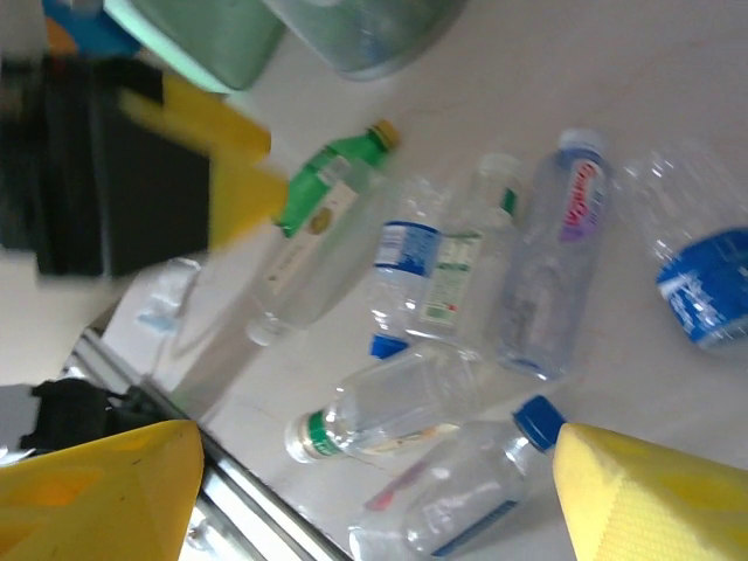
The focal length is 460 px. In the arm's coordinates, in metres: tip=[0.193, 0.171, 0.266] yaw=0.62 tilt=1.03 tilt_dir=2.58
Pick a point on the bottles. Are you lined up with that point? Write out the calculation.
Bottles: at (552, 263)
Where the gripper would land if it went straight down: (592, 484)
Offset right in the image ≈ 0.008 m (measured parallel to the ground, though from here the point appears left of the landing spot)
Offset up in the image ≈ 0.133 m
Image right, in the arm's axes = (cos(yaw), sin(yaw)) = (cos(0.62), sin(0.62)) = (0.814, 0.581)
Image up, in the arm's axes = (-sin(yaw), cos(yaw)) = (-0.581, 0.814)
Move = offset right × image right + offset up × image up = 0.008 × (0.814, 0.581) + 0.133 × (-0.581, 0.814) = (-0.071, 0.113) m
Goal = tip + move = (0.193, 0.171) + (-0.071, 0.113) = (0.122, 0.284) m
Length of the move = √((-0.071)² + 0.113²) = 0.133 m
Lined up (within 0.02 m)? 0.133 ≥ 0.02, so no
